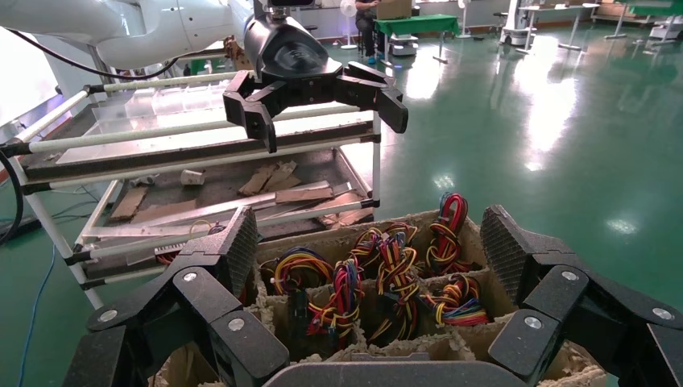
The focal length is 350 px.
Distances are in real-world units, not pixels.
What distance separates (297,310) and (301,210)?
1069 millimetres

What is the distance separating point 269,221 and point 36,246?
1449 millimetres

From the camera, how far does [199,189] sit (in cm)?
158.7

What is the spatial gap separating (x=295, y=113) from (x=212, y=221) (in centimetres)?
61.6

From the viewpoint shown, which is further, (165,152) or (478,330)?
(165,152)

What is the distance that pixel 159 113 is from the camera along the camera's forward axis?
52.02 inches

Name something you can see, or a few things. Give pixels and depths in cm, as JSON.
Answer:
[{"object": "metal rack", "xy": [201, 186], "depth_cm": 161.4}]

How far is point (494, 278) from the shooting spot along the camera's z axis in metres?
0.418

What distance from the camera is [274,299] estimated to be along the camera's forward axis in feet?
1.287

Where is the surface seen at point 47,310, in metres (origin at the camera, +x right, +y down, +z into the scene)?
(-1.262, 0.481, 1.483)

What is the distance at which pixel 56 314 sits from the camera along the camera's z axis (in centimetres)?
146.0

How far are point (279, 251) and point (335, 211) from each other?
961mm

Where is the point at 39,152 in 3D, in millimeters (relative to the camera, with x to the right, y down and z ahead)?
(-907, -132, 1035)

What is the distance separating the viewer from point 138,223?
4.578 feet

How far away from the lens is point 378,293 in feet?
1.301

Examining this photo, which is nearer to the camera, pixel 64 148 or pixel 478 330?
pixel 478 330

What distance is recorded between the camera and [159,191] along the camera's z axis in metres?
1.592

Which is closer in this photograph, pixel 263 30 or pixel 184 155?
pixel 263 30
